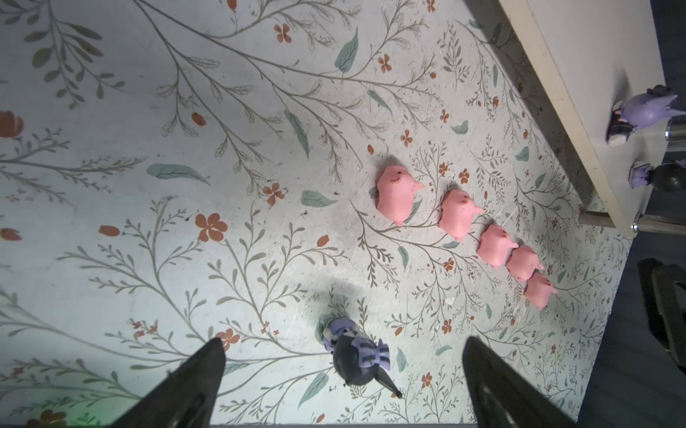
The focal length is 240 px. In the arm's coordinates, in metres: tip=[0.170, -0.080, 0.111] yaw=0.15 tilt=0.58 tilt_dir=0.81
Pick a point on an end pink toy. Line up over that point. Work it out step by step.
End pink toy: at (396, 184)
Where the gripper would land: (279, 268)
Error right in the image ≈ 0.091 m
Error up in the image ≈ 0.060 m
Image right, in the arm's axes = (cos(yaw), sin(yaw)) = (cos(0.15), sin(0.15)) = (0.989, 0.149)
Image up, in the arm's axes = (-sin(yaw), cos(yaw)) = (-0.149, 0.989)
Move = error right × image right + error up × image up = 0.091 × (0.989, 0.149) + 0.060 × (-0.149, 0.989) = (0.081, 0.073) m
Target = tip + move = (0.170, -0.080) + (0.081, 0.073) = (0.251, -0.007) m
Distance to move = √(0.081² + 0.073²) = 0.109 m
Lined up to begin with (within 0.02 m)? 0.109 ≥ 0.02, so no
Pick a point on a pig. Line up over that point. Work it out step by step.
Pig: at (496, 243)
Where the gripper would land: (279, 268)
Error right in the image ≈ 0.248 m
Error up in the image ≈ -0.004 m
Image right, in the arm's axes = (cos(yaw), sin(yaw)) = (cos(0.15), sin(0.15)) = (0.989, 0.149)
Image up, in the arm's axes = (-sin(yaw), cos(yaw)) = (-0.149, 0.989)
Move = error right × image right + error up × image up = 0.248 × (0.989, 0.149) + (-0.004) × (-0.149, 0.989) = (0.246, 0.033) m
Target = tip + move = (0.170, -0.080) + (0.246, 0.033) = (0.416, -0.047) m
Distance to move = √(0.246² + 0.033²) = 0.248 m
Lined up to begin with (within 0.02 m)? 0.248 ≥ 0.02, so no
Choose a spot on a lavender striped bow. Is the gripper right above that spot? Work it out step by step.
Lavender striped bow: at (375, 354)
Where the gripper would land: (279, 268)
Error right in the image ≈ 0.055 m
Error up in the image ≈ -0.053 m
Image right, in the arm's axes = (cos(yaw), sin(yaw)) = (cos(0.15), sin(0.15)) = (0.989, 0.149)
Image up, in the arm's axes = (-sin(yaw), cos(yaw)) = (-0.149, 0.989)
Move = error right × image right + error up × image up = 0.055 × (0.989, 0.149) + (-0.053) × (-0.149, 0.989) = (0.062, -0.044) m
Target = tip + move = (0.170, -0.080) + (0.062, -0.044) = (0.232, -0.124) m
Distance to move = √(0.062² + (-0.044)²) = 0.076 m
Lined up (within 0.02 m)? 0.076 ≥ 0.02, so no
